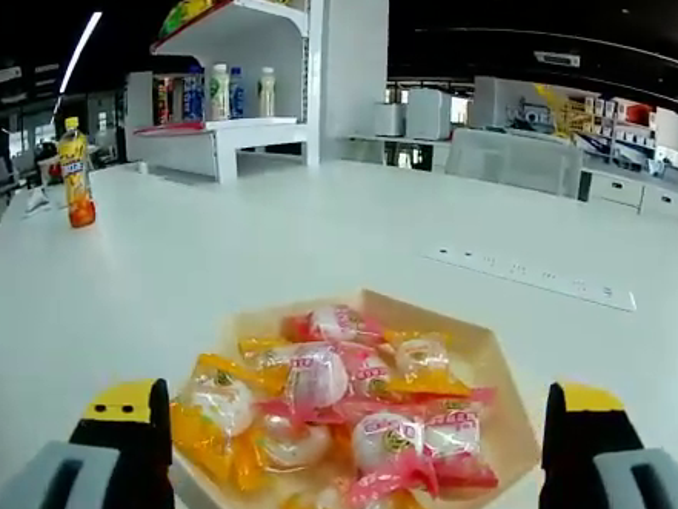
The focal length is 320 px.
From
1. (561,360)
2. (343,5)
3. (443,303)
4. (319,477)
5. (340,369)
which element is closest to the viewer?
(319,477)

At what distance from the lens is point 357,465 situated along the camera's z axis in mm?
123

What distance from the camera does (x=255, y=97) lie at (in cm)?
101.1

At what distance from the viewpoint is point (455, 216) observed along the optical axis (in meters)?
0.57

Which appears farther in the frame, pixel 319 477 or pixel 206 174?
pixel 206 174

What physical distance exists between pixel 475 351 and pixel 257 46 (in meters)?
1.17

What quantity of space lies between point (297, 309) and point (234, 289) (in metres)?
0.12

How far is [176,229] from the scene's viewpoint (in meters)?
0.49

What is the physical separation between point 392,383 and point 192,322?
19.3 centimetres

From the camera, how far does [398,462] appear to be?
0.12 metres

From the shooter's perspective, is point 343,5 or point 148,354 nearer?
point 148,354

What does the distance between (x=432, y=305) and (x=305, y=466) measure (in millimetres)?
208

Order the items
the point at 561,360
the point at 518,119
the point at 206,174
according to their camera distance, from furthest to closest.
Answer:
1. the point at 518,119
2. the point at 206,174
3. the point at 561,360

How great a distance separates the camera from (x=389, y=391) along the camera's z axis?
0.552 feet

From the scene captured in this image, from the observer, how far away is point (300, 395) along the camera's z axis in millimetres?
148

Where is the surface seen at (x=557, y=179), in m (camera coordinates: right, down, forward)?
(0.653, -0.217, 0.791)

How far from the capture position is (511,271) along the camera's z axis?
361 mm

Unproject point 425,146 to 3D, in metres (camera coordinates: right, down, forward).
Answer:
(0.673, -0.841, 2.375)

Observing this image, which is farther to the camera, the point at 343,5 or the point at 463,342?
the point at 343,5

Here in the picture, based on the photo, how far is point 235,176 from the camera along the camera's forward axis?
857 millimetres

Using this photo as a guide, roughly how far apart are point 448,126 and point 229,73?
73.11 inches

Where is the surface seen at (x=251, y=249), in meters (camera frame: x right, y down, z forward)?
(-0.118, -0.005, 0.425)

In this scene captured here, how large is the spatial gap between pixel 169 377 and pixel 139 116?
704.0cm
